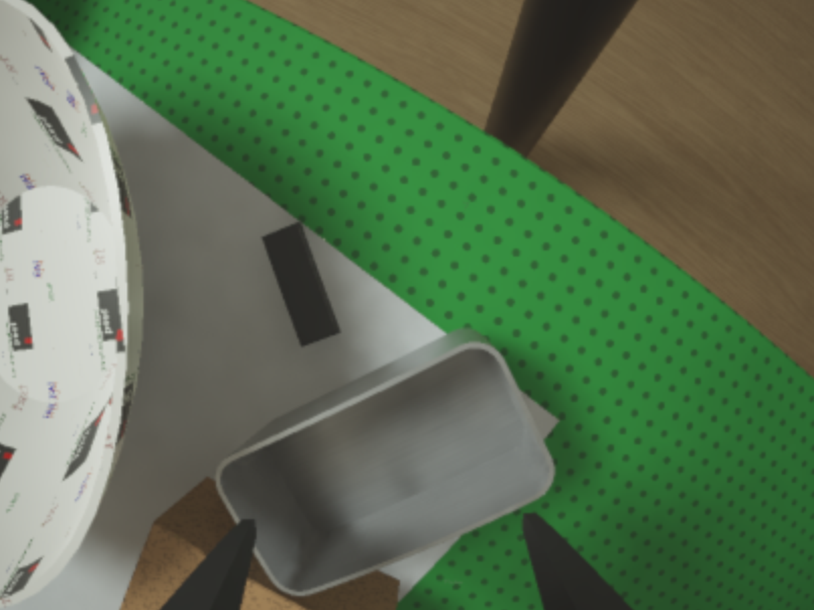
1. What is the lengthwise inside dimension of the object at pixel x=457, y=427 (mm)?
107 millimetres
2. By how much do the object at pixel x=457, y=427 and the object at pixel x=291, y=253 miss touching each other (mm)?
21 millimetres
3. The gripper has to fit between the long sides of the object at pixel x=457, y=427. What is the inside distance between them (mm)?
56 millimetres
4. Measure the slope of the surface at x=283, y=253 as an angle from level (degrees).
0°
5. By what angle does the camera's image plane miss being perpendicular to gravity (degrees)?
4°
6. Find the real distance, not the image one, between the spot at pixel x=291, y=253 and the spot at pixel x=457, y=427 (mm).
102 millimetres
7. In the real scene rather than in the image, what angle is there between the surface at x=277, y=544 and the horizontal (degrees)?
90°
